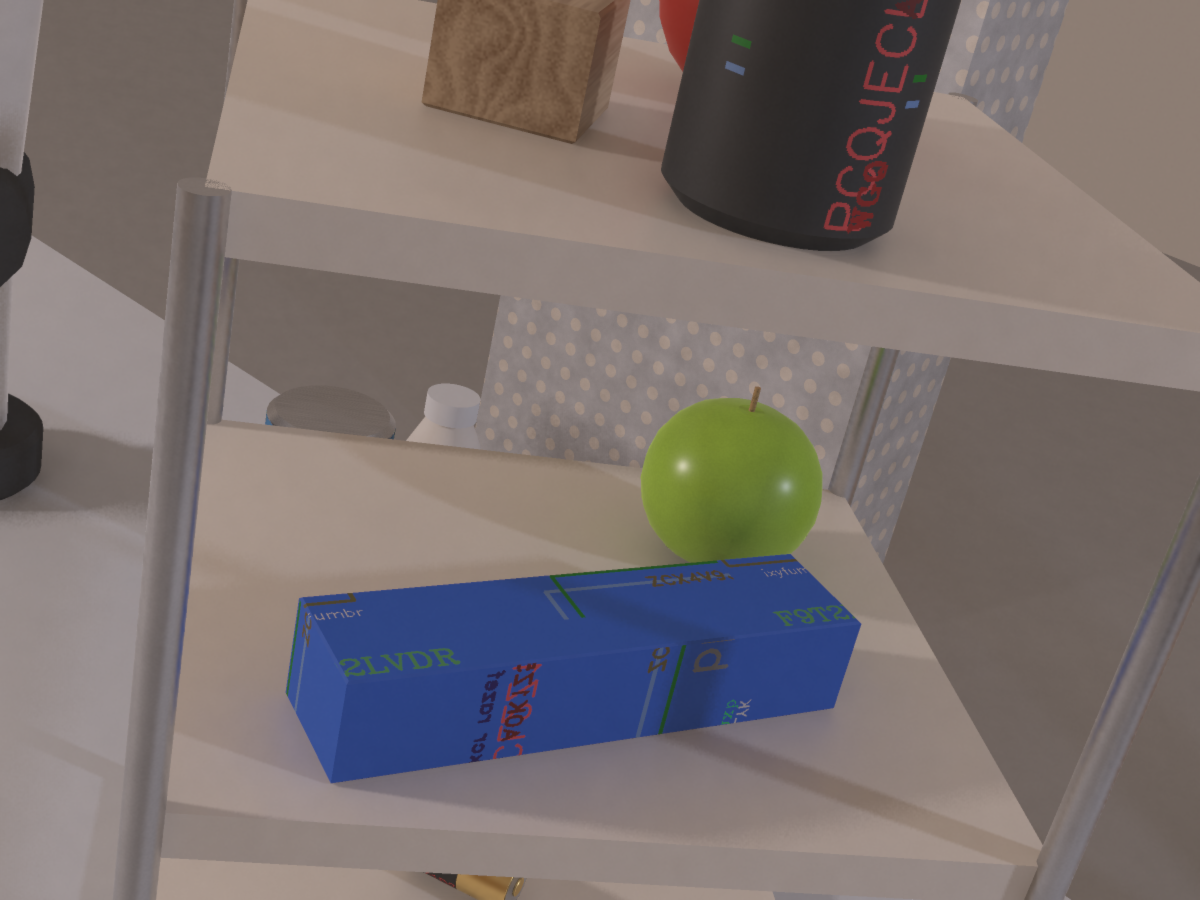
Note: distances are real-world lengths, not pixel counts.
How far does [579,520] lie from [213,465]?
5.91 inches

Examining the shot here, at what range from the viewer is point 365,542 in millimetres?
606

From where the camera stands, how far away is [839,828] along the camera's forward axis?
1.672 feet

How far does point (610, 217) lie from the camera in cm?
41.2

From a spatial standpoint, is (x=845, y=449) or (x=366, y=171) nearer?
(x=366, y=171)

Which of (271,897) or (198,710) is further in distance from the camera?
(271,897)

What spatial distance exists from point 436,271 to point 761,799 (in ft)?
0.73

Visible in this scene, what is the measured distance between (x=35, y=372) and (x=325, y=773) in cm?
72.4

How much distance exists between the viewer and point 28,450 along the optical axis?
3.150 ft

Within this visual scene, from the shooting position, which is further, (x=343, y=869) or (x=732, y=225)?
(x=343, y=869)

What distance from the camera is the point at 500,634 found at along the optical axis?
1.640ft

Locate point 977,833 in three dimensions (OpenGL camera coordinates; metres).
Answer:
(0.125, -0.127, -0.522)

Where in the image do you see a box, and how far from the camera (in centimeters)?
(560, 661), 49.6 centimeters

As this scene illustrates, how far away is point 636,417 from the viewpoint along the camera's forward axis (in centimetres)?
247.3

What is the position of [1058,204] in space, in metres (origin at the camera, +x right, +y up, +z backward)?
(0.152, 0.081, -0.523)

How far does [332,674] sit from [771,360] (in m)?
1.85

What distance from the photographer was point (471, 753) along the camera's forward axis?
498mm

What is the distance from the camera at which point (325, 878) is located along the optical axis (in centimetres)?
70.7
